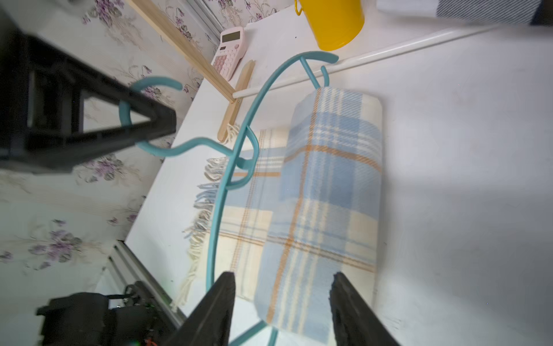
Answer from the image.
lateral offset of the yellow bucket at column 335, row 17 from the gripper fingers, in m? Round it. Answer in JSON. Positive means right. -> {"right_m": 0.09}
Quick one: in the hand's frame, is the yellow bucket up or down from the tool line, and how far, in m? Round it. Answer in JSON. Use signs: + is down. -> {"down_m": -0.16}
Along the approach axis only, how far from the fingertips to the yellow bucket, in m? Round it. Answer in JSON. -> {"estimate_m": 0.33}
